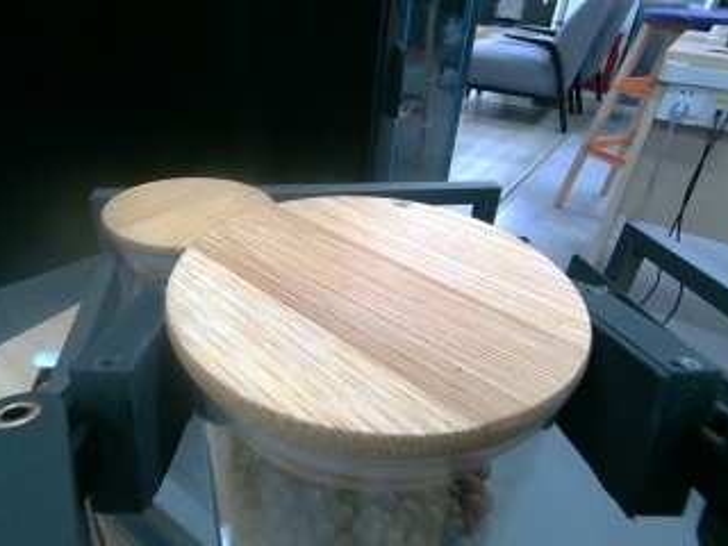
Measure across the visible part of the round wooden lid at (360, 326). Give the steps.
Real size: about 6.1 cm
Edges: (167, 310), (587, 346)
Apparent size = sqrt((587 - 167)^2 + (346 - 310)^2) = 422 px
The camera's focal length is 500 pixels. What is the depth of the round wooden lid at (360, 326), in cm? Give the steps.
Distance = focal length * real size / apparent size = 500 * 6.1 / 422 = 7.2 cm
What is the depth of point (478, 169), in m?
2.71
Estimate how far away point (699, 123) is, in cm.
121.6
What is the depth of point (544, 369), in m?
0.07
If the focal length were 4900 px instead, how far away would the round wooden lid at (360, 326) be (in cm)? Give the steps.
Distance = focal length * real size / apparent size = 4900 * 6.1 / 422 = 70.8 cm
